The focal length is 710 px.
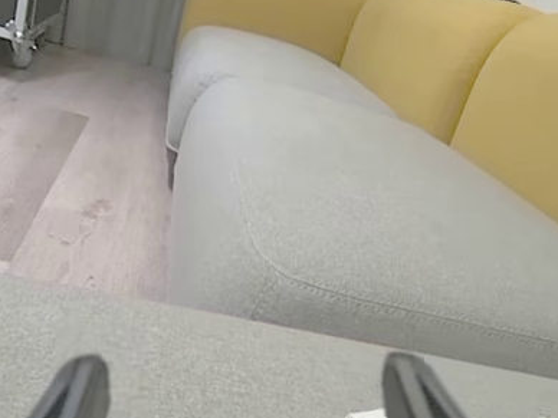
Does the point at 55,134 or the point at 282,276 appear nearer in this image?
the point at 282,276

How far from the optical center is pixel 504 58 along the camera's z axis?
62.73 inches

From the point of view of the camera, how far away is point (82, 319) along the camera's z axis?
13.99 inches

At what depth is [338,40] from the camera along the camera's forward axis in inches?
111.09

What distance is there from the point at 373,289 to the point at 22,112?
175.7 cm

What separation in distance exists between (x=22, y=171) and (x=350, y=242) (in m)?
1.185

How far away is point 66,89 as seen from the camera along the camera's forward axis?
100.44 inches

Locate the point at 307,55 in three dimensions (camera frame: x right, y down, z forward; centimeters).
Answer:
(9.5, -51.7, 253.0)

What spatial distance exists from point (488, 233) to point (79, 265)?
2.448 ft

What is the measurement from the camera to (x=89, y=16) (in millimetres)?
3550

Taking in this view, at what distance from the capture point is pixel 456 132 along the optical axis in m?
1.720

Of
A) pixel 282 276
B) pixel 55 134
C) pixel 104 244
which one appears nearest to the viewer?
pixel 282 276

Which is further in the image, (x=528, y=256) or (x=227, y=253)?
(x=528, y=256)

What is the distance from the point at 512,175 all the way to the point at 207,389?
1.198 metres

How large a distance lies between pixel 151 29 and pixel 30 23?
1.116 m

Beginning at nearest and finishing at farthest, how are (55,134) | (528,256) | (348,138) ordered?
(528,256) → (348,138) → (55,134)

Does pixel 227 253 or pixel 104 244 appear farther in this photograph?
pixel 104 244

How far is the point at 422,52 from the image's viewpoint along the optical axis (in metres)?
1.998

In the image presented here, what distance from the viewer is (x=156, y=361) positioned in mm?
328

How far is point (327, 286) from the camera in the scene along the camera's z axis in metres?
0.620

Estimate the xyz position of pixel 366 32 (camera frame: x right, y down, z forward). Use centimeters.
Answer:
(30.4, -60.9, 260.9)

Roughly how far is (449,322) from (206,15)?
235.5cm

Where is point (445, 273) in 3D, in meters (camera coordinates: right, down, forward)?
(0.160, 0.064, 0.681)
